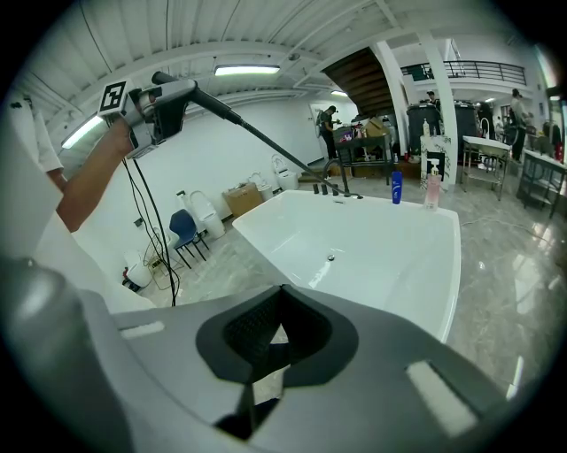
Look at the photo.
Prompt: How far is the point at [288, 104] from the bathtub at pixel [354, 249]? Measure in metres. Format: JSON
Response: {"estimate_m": 4.33}

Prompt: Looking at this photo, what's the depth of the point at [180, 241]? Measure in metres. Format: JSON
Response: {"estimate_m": 1.84}

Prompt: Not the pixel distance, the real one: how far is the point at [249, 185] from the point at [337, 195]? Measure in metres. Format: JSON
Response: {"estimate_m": 2.04}

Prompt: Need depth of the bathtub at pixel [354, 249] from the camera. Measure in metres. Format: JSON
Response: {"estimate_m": 0.97}

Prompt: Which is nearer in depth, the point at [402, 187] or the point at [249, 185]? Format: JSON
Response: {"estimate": "point at [402, 187]"}

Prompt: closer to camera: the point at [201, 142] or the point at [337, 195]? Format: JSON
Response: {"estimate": "point at [337, 195]"}

